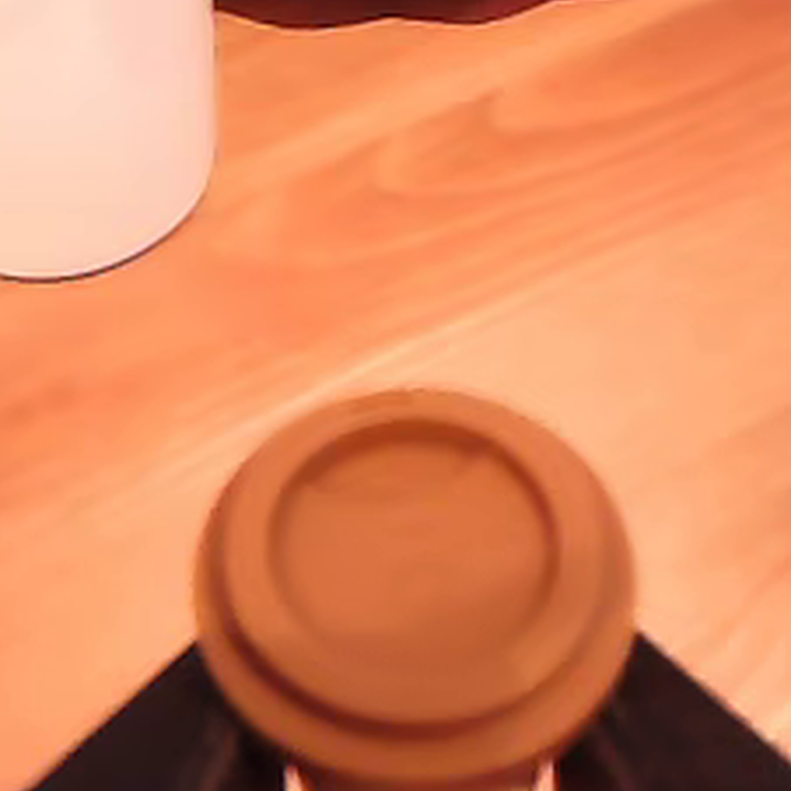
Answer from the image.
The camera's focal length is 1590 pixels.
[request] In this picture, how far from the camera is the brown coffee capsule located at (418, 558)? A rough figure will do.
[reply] The brown coffee capsule located at (418, 558) lies at roughly 10 centimeters from the camera.
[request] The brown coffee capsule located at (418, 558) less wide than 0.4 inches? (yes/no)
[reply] no
